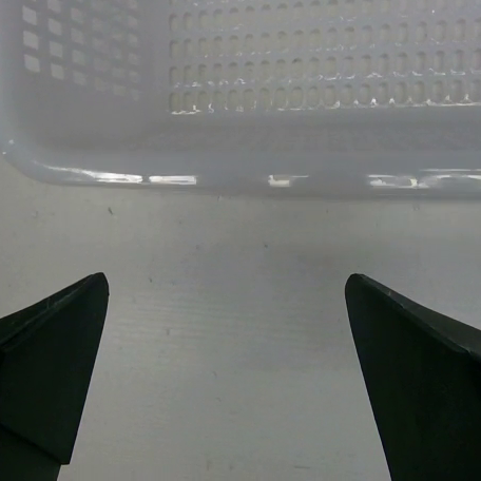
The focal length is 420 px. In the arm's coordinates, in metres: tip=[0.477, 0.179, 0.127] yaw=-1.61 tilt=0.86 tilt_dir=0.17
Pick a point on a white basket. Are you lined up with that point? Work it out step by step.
White basket: pixel (290, 84)
Spot straight below the gripper: (270, 256)
Offset right in the picture ≈ 0.012 m
Offset up in the picture ≈ 0.102 m
Picture right, in the arm's axes = (cos(yaw), sin(yaw)) = (cos(-1.61), sin(-1.61)) = (-0.039, -0.999)
Picture up, in the arm's axes = (-sin(yaw), cos(yaw)) = (0.999, -0.039)
Move = offset right · picture right + offset up · picture up = 0.012 · (-0.039, -0.999) + 0.102 · (0.999, -0.039) = (0.101, -0.016) m
Goal = tip + move = (0.477, 0.179) + (0.101, -0.016) = (0.578, 0.163) m
Distance to move = √(0.101² + (-0.016)²) = 0.102 m
Lined up (within 0.02 m)? 0.102 ≥ 0.02, so no
